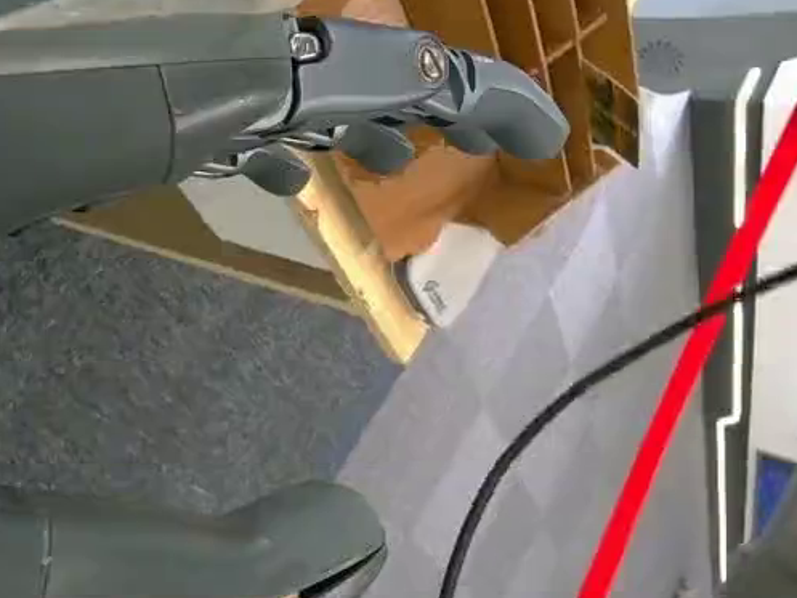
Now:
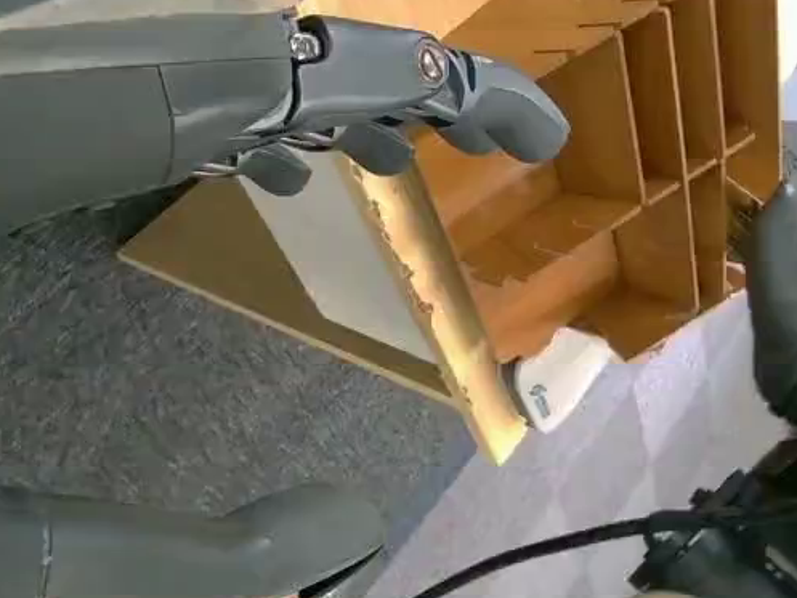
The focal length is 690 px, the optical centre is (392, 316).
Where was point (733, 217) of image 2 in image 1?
[593, 98]
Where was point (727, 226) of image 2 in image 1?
[588, 108]
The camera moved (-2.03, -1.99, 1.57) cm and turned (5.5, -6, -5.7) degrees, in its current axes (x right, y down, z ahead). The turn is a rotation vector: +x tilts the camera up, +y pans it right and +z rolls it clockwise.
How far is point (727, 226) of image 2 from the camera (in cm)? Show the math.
In image 1: (588, 108)
Lens distortion: small
Without the rotation = (588, 108) rotated by (-5.5, 6, 5.7) degrees = (680, 196)
Disparity in x = 680 − 727 = -47 px
Pixels from centre = 680 − 392 = 288 px
Depth = (focal length × move right − pixels from centre × move ahead) ÷ disparity = (690 × (-2.03) − 288 × 1.57) ÷ (-47) = (-1400.7 − 452.16) ÷ (-47) = -1852.86 ÷ (-47) = 39.4 cm
